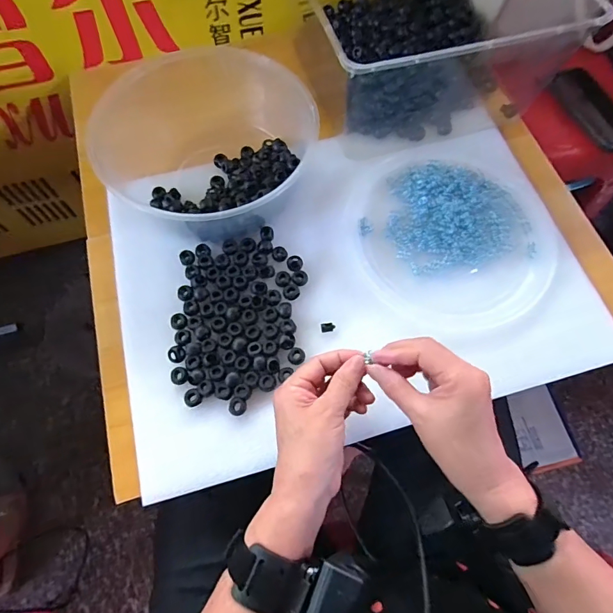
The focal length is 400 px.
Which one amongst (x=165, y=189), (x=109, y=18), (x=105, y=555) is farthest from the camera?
(x=105, y=555)

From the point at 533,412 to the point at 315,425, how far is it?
0.553 m

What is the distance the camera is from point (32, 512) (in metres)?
0.902

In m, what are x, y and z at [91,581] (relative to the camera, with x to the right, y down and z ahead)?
(-0.453, 0.582, 0.852)

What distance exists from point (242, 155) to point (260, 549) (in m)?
0.453

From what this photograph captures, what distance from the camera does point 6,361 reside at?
1008mm

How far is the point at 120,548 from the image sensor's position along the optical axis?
87.6cm

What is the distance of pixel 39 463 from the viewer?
936mm

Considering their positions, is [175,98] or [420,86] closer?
[175,98]

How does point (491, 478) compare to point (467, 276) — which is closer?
point (491, 478)

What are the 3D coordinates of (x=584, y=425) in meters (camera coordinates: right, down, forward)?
(0.606, 0.259, 0.880)

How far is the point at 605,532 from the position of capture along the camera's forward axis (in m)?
0.809

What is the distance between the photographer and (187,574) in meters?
0.408

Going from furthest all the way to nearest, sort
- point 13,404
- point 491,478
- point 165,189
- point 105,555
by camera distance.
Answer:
point 13,404
point 105,555
point 165,189
point 491,478

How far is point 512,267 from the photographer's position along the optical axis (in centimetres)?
47.7

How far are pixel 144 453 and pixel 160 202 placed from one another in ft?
0.975

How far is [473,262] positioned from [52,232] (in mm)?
1037

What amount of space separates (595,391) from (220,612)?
36.55 inches

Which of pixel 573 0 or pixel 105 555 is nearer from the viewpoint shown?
pixel 573 0

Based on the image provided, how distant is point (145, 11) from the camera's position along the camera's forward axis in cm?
58.3

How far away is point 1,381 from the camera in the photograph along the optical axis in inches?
39.20

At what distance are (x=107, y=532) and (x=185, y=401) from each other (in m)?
0.686

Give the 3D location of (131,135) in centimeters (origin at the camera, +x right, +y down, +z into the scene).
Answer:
(-20.8, -20.3, 47.8)
